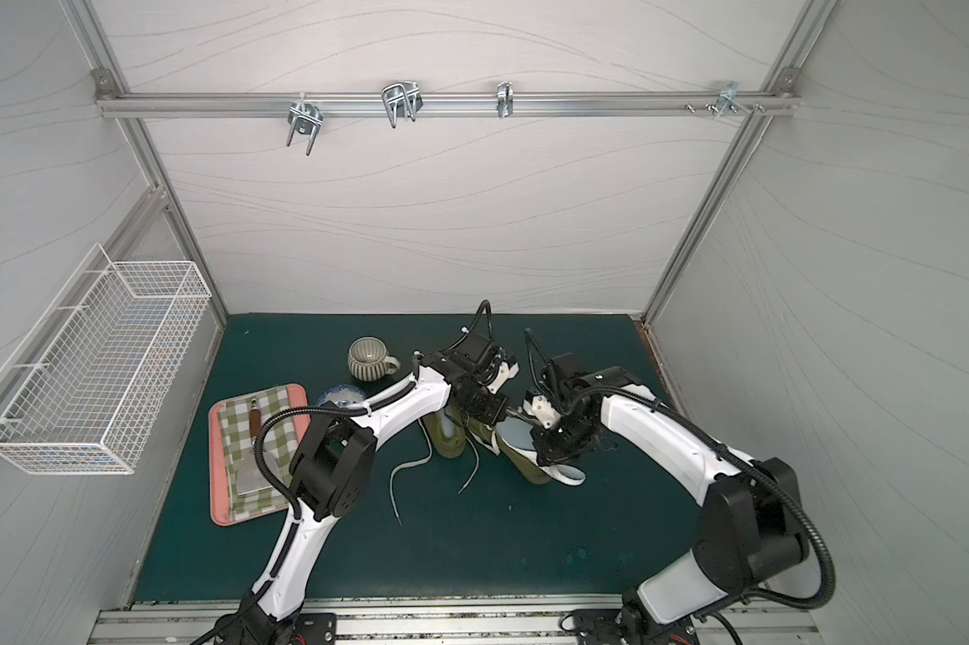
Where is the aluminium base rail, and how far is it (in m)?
(114, 642), 0.760 m
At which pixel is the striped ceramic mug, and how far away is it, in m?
(368, 358), 1.142 m
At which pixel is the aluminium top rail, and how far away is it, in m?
(662, 101), 0.823 m
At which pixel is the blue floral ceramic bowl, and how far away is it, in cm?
(338, 394), 103.1 cm
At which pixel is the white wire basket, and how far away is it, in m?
(87, 392), 0.692 m
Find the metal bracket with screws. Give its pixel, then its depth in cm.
(728, 99), 78.2 cm
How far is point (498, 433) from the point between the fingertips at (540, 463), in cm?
10.1
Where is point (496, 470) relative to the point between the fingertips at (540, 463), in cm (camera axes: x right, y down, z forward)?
-7.3, 3.3, 7.5
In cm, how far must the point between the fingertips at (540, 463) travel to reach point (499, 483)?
11.3
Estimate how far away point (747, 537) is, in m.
0.448
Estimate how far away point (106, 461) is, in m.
0.572
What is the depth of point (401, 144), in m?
0.905
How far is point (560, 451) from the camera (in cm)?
76.3
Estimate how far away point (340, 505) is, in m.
0.561
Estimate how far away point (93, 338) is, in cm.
73.0
